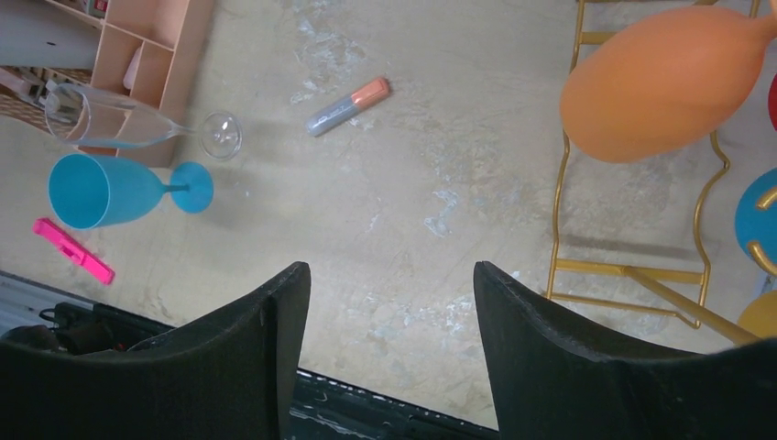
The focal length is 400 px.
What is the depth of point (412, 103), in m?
0.491
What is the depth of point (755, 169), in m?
0.414
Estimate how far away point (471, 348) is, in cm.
51.0
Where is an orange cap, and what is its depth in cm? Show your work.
Location: (376, 91)
Edges: (355, 104), (387, 83)
Span in pixels = sqrt((387 - 355)**2 + (104 - 83)**2) = 38 px
Actual span ~ 4.7 cm
Distance from the camera = focal length * actual span / span in pixels = 400 * 4.7 / 38 = 49.5 cm
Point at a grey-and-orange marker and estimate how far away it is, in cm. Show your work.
Location: (352, 104)
Edges: (307, 130), (387, 84)
Span in pixels = sqrt((387 - 307)**2 + (130 - 84)**2) = 92 px
Actual span ~ 12.0 cm
Distance from the camera = focal length * actual span / span in pixels = 400 * 12.0 / 92 = 52.2 cm
